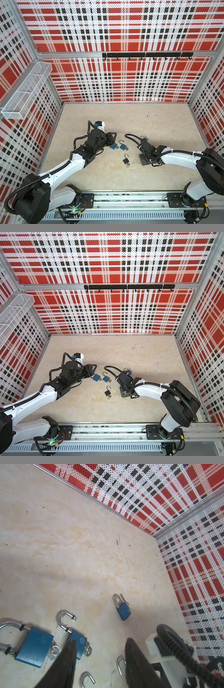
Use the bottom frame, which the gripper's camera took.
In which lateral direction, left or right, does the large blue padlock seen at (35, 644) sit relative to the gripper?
left
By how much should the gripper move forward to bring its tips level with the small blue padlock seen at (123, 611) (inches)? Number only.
7.9
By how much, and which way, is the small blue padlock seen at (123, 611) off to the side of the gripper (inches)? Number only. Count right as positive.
2.6
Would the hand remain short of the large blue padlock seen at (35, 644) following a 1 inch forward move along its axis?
Yep.
